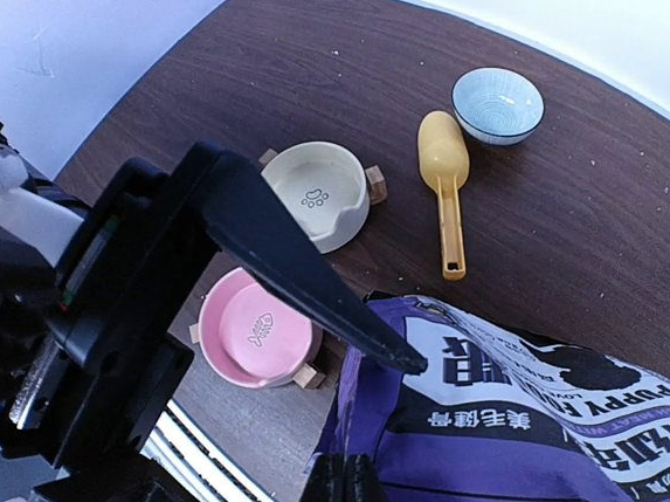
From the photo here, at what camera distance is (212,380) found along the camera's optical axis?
1.398 ft

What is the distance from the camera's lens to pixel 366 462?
0.08 metres

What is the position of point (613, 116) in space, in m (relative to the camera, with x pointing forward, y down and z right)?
(0.438, -0.189, 0.387)

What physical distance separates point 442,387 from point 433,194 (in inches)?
13.91

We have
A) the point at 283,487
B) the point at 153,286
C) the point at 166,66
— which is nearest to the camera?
the point at 153,286

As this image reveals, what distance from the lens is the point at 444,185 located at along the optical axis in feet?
1.41

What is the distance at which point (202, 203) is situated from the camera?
95 millimetres

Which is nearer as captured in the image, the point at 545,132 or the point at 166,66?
the point at 545,132

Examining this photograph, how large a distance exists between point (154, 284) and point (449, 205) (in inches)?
14.88

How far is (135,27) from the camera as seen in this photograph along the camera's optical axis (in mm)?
661

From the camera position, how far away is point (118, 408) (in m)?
0.12

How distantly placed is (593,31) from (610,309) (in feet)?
1.31

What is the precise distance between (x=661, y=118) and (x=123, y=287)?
657 mm

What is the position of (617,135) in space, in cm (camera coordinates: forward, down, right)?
(42.8, -15.8, 38.2)

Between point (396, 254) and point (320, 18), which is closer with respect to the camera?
point (396, 254)

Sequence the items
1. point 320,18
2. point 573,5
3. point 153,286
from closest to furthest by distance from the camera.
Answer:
point 153,286, point 573,5, point 320,18

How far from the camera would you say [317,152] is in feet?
1.49

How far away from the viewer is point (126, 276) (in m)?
0.09

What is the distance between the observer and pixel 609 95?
45.2 centimetres

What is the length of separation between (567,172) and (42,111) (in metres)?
0.89

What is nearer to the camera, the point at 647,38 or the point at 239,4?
the point at 647,38

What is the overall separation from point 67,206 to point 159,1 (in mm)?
794

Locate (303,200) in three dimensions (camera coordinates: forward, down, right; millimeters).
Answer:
(456, -58, -36)
